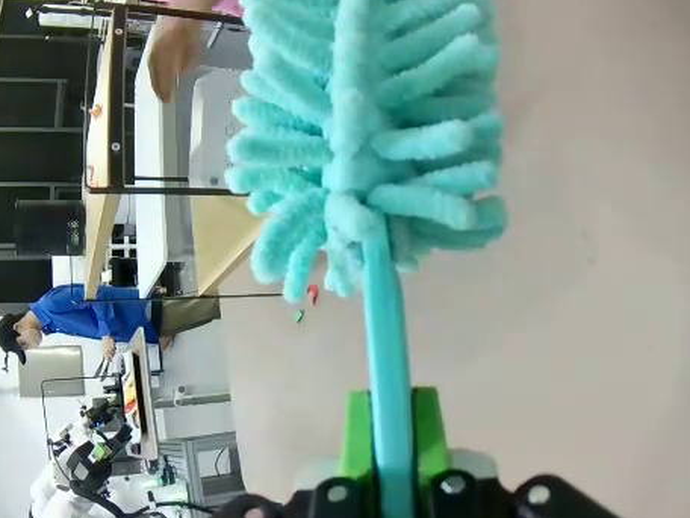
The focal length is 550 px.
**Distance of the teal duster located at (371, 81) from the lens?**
13.4 cm

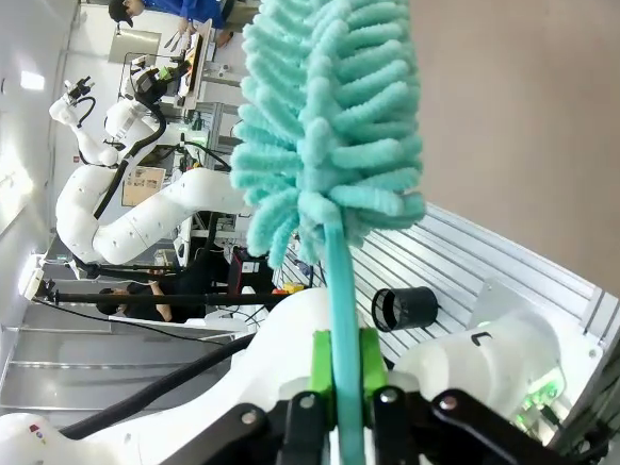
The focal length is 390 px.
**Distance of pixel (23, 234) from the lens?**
381.7 cm

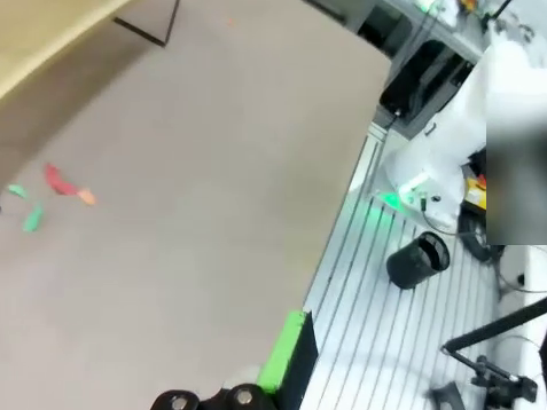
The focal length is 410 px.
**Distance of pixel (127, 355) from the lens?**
42.0 cm

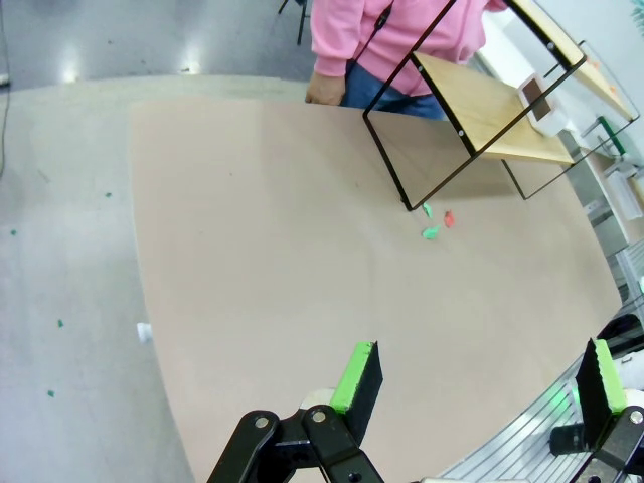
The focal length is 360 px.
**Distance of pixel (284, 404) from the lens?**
38.6 cm

